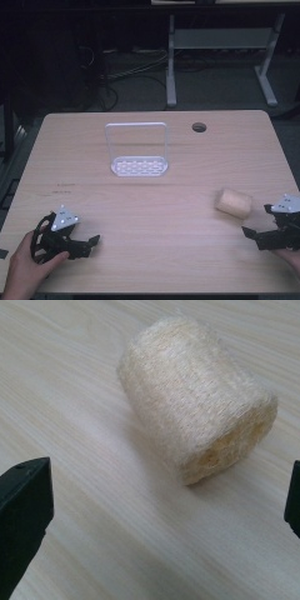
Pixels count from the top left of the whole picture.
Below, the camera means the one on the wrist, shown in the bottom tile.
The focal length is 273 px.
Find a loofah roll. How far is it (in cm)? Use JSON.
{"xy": [196, 421], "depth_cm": 11.6}
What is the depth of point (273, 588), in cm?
13.0
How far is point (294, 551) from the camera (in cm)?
13.9
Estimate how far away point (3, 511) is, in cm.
6.2
